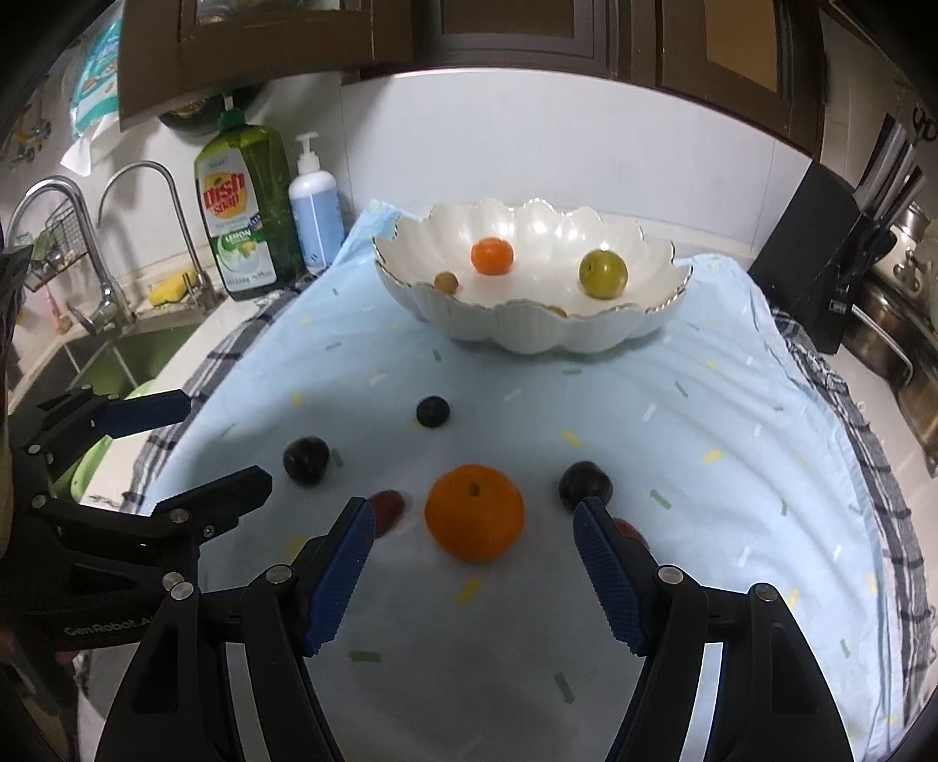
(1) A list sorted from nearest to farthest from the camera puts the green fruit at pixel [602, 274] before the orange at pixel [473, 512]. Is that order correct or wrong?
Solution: wrong
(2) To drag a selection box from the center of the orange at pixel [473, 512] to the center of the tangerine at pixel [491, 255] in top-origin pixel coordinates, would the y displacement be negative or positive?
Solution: negative
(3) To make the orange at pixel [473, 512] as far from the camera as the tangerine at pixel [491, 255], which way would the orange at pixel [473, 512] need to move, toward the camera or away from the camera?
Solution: away from the camera
